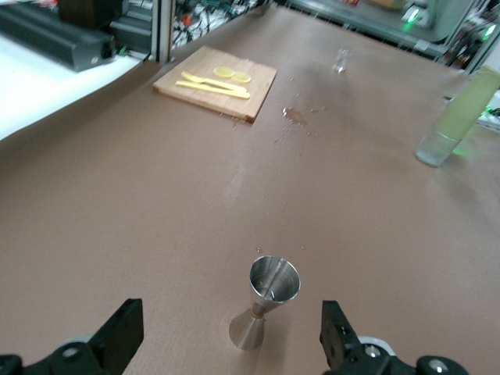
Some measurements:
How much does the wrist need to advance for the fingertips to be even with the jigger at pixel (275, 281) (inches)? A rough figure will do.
about 6 in
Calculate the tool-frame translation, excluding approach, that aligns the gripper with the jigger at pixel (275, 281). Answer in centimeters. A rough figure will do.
right 3 cm, down 4 cm
